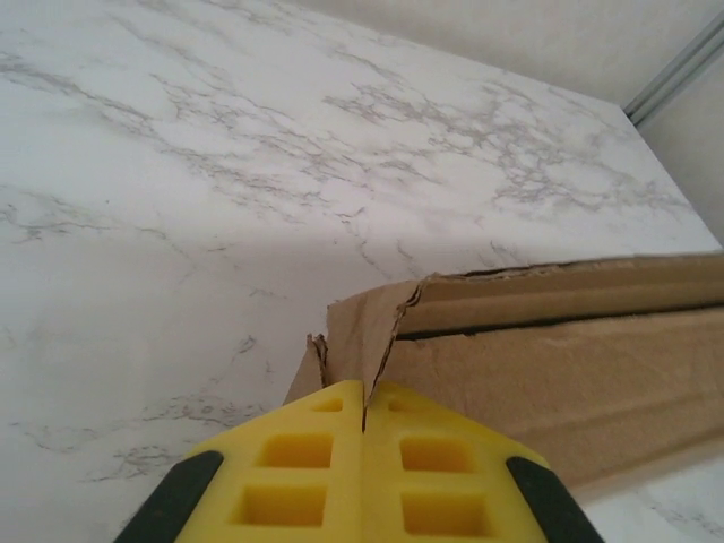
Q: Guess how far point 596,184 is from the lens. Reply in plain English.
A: Point 596,184 sits about 55.8 cm away.
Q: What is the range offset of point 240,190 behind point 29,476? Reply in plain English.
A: Approximately 13.7 cm.
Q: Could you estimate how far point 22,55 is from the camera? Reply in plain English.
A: 32.7 cm.
